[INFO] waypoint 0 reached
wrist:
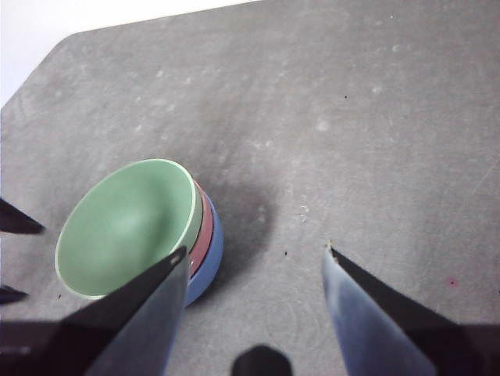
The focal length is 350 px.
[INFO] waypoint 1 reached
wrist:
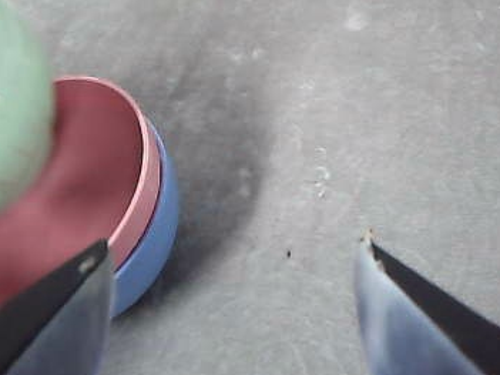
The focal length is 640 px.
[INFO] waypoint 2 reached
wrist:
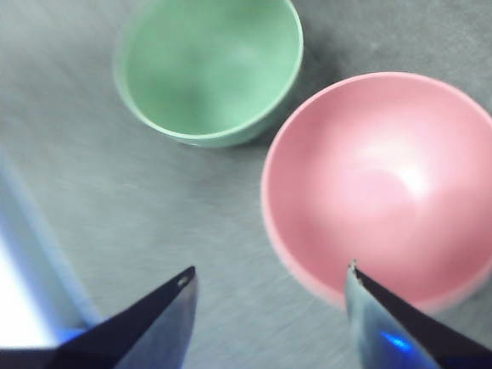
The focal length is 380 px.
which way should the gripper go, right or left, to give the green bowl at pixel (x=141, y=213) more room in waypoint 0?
right
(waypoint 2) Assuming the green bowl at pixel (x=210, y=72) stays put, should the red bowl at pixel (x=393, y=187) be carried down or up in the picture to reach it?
up
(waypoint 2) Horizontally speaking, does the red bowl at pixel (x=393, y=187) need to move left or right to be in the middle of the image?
left
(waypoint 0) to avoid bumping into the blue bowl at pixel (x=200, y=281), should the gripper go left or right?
right
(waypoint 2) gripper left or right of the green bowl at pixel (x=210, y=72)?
right
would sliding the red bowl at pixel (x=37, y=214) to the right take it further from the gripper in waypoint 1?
No.
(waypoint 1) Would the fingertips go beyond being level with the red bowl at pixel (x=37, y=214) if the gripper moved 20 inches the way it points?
Yes.
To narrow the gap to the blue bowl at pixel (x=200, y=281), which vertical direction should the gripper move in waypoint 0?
down
